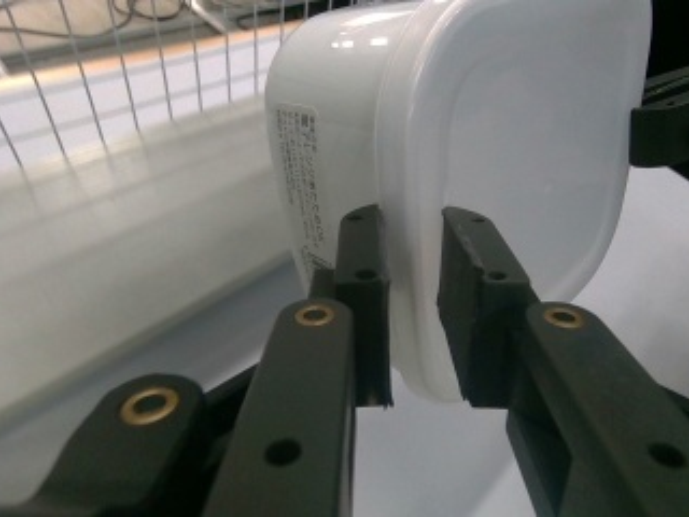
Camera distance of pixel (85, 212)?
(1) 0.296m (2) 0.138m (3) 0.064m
(1)
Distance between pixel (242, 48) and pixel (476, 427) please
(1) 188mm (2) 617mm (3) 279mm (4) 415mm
(4)
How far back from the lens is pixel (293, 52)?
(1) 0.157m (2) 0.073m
(1)
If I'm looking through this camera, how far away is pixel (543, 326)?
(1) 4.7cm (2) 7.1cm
(2)
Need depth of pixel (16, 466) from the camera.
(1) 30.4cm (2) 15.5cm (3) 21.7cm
(3)
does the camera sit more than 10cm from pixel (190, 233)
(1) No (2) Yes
(2)
